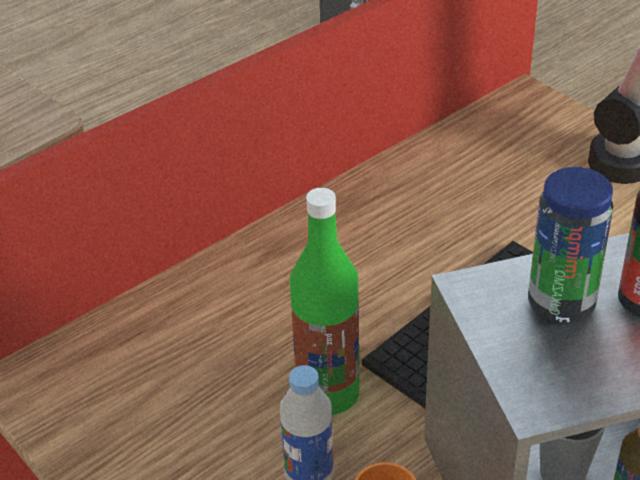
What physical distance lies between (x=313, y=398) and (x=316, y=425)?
31 mm

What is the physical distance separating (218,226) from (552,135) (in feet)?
1.789

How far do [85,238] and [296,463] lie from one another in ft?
1.334

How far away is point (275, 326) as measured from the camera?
1480 millimetres

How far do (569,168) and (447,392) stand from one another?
0.281m

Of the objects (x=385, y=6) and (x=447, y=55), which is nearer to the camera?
(x=385, y=6)

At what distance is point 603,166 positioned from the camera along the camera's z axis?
1.670m

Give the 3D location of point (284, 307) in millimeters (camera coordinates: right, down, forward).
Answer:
(-46, 88, 1506)

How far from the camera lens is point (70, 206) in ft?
4.591

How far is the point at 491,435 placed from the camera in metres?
1.080

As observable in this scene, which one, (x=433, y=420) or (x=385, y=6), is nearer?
(x=433, y=420)

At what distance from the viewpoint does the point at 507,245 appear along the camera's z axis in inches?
61.55

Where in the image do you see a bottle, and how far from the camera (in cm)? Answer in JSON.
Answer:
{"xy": [326, 306], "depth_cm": 124.9}

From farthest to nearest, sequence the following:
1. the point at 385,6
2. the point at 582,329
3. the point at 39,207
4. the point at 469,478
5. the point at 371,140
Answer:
the point at 371,140 → the point at 385,6 → the point at 39,207 → the point at 469,478 → the point at 582,329

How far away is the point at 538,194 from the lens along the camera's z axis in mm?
1666

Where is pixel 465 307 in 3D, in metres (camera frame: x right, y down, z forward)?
(0.142, 0.066, 1.132)

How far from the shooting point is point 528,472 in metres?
1.280

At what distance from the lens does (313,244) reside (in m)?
1.224
